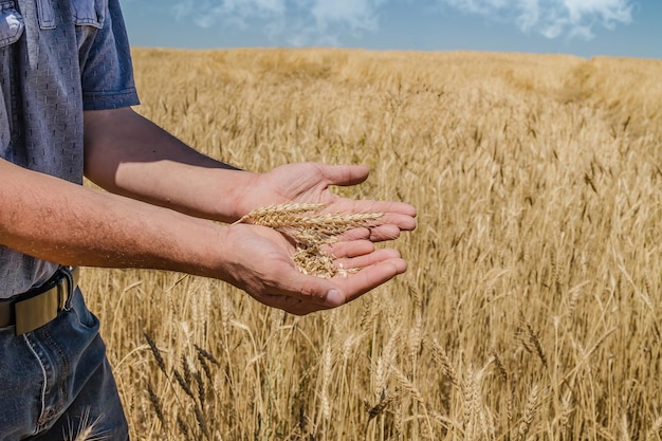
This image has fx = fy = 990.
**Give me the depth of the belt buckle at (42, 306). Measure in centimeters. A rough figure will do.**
101 cm.

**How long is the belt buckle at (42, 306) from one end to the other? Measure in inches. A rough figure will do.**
3 in.

